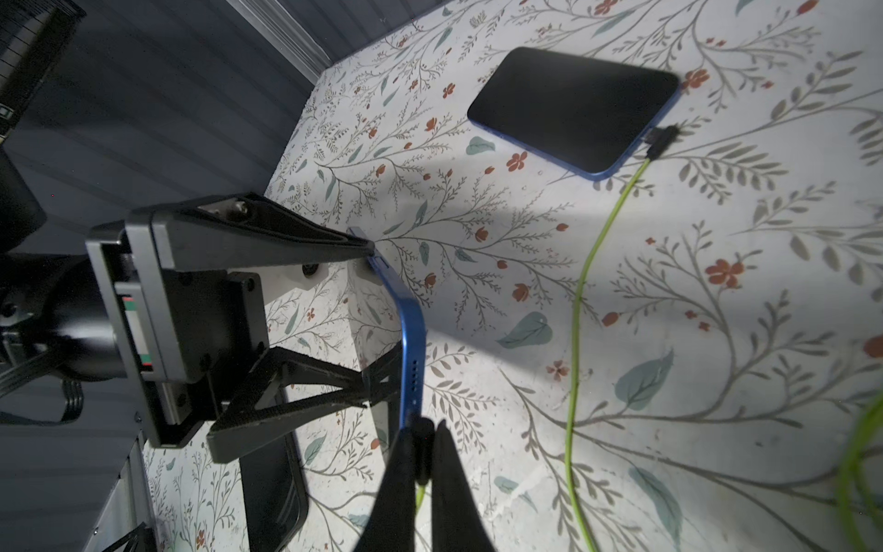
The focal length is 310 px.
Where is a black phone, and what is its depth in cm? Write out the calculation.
Position in the image: (577, 108)
Edge pixels: (547, 158), (593, 59)
Size in the image = √((593 - 547)² + (158 - 59)²) = 109 px
True size ≈ 7.7 cm
Distance from the camera = focal length × true size / size in the image = 310 × 7.7 / 109 = 21.9 cm
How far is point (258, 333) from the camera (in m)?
0.171
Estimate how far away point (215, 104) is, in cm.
56.1
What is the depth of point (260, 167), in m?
0.622
